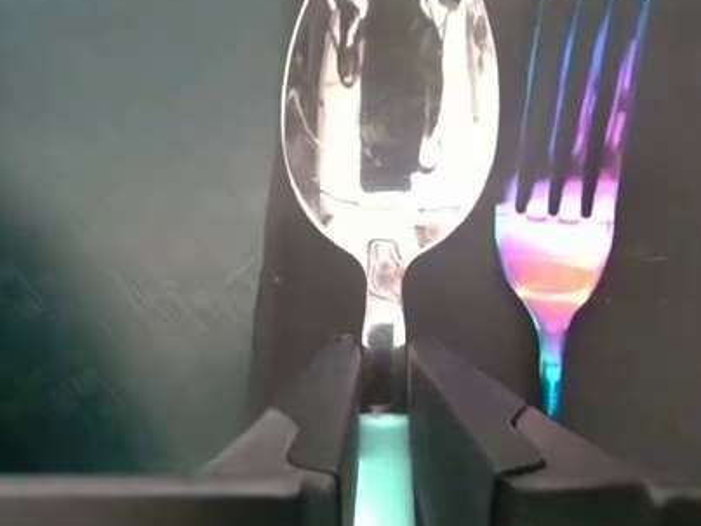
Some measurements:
The distance between the lens and point (512,295) is 12.3 centimetres.
The camera sees point (65,20) at a depth of 14.0 centimetres.
Point (425,404) sits 8.9 centimetres from the camera.
The segment joining point (425,404) and point (512,295) has a length of 4.4 centimetres.
The distance between the lens and point (86,119) is 13.7 centimetres.
